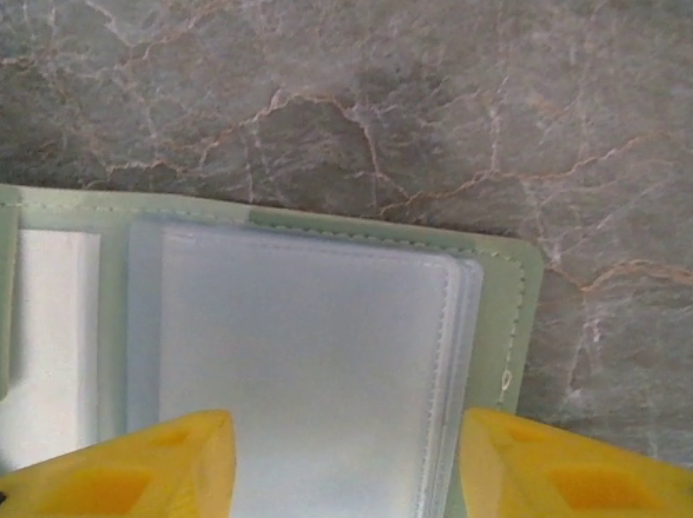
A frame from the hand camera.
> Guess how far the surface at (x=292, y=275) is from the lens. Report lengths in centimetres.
About 11.1 cm.
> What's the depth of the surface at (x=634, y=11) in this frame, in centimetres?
The depth is 9.8 cm.
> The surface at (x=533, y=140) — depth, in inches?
Approximately 4.1 in.
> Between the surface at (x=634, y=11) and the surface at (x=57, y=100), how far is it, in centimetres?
Just about 11.3 cm.
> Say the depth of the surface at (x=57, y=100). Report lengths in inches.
It's 4.2 in away.
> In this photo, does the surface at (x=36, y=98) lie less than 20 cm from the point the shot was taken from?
yep
